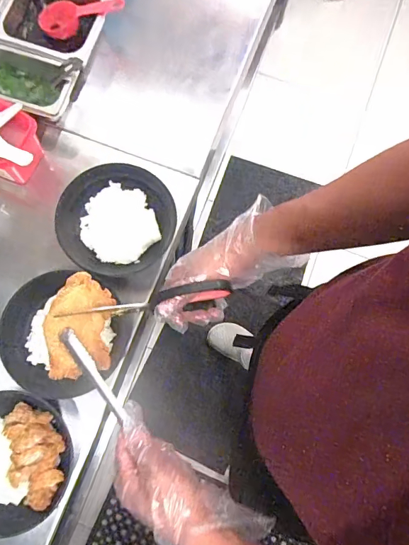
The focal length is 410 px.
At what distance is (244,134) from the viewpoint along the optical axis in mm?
2392

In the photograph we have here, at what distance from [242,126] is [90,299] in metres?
2.087

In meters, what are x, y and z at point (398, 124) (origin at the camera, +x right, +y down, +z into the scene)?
(1.007, -0.771, 2.202)

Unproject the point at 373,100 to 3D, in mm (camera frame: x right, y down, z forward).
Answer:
(867, -882, 2163)

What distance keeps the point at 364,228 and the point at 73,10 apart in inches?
26.26

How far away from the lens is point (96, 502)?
1332mm

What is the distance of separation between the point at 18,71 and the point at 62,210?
307mm

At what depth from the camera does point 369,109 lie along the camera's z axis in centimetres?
217.4

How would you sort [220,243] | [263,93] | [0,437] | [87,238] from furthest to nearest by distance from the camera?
[263,93] > [87,238] > [0,437] > [220,243]

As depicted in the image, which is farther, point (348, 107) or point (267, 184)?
point (348, 107)

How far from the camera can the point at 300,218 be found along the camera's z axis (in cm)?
45.1

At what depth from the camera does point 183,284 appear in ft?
1.509

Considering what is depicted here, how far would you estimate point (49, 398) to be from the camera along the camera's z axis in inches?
22.98

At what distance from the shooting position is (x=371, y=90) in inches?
84.23

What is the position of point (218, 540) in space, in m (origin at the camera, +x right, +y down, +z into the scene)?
(0.013, 0.247, 0.370)

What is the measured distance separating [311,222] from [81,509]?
1.273m

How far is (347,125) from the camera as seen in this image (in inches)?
90.67

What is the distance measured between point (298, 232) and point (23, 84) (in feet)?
2.001

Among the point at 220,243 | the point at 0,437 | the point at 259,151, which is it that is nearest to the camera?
the point at 220,243

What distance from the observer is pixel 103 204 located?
2.204 ft

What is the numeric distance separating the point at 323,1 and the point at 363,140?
713mm

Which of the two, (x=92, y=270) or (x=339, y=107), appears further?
(x=339, y=107)

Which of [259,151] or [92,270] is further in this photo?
[259,151]
